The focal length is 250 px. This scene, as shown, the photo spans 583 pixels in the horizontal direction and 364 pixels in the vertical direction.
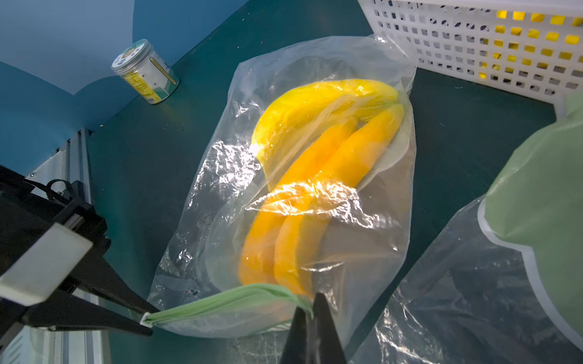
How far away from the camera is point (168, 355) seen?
0.780 ft

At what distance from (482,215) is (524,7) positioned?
0.13 metres

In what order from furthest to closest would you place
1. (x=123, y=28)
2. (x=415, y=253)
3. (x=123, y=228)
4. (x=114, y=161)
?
(x=123, y=28)
(x=114, y=161)
(x=123, y=228)
(x=415, y=253)

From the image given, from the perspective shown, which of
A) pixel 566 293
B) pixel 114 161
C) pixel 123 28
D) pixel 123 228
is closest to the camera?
pixel 566 293

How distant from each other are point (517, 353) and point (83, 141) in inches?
29.52

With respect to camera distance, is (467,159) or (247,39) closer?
(467,159)

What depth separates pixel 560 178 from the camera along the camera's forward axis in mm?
132

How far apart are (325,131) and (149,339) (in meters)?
0.26

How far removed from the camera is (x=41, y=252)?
127 mm

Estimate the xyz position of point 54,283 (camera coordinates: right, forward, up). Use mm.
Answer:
(-115, 128, -46)

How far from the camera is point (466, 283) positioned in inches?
6.47

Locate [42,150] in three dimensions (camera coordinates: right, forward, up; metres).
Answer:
(-0.567, 0.593, 0.067)

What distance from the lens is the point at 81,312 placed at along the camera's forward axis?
0.18 meters

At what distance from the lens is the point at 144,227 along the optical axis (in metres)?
0.34

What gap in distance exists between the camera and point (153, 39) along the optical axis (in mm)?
586

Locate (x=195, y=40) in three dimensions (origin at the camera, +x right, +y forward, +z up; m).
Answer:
(-0.240, 0.626, 0.332)

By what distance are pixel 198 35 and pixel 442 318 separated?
0.72 meters

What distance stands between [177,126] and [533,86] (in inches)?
19.03

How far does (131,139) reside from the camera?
1.618ft

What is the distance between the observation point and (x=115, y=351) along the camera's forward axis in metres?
0.26

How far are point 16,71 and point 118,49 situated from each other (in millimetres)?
178

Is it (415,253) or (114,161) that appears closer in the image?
(415,253)
